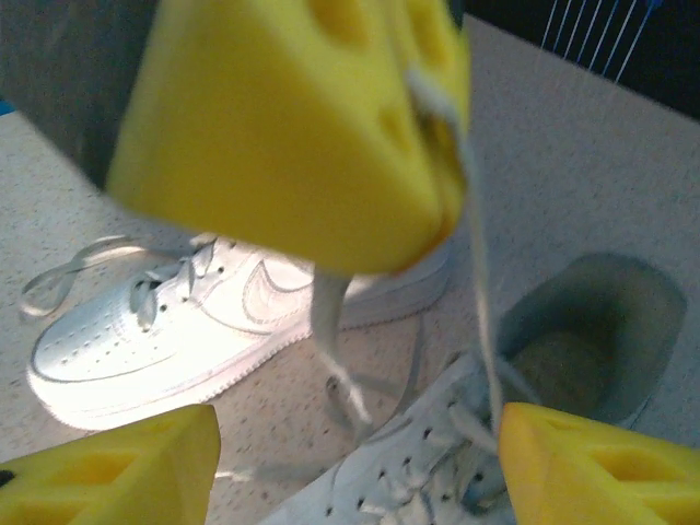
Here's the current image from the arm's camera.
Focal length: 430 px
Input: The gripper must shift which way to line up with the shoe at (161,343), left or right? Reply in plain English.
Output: Aligning the TCP with the shoe at (161,343) requires a shift to the left.
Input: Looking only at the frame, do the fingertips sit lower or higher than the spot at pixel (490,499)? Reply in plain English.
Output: The fingertips are higher in the frame.
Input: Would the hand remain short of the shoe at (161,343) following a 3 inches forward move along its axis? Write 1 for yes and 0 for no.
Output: 1
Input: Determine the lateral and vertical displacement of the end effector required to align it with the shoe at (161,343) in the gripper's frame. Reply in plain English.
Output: Aligning the claw with the shoe at (161,343) in the gripper's own frame takes 4.2 inches left and 2.7 inches down.
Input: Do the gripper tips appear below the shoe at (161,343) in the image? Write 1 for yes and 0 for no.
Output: 1.
